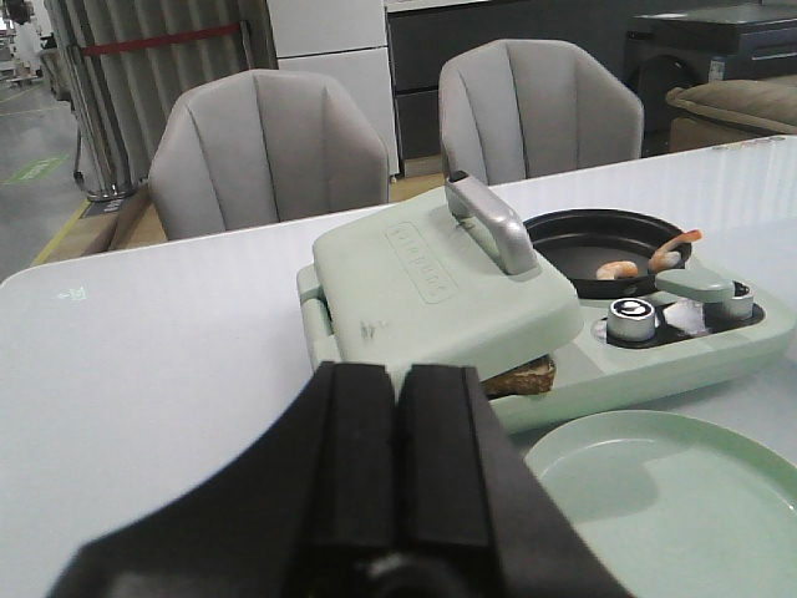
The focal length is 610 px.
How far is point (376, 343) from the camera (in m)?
0.419
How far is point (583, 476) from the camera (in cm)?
41.4
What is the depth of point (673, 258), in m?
0.532
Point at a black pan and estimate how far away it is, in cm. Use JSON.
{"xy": [577, 239], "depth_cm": 63.8}
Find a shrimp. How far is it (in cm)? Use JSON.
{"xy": [624, 268], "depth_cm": 55.1}
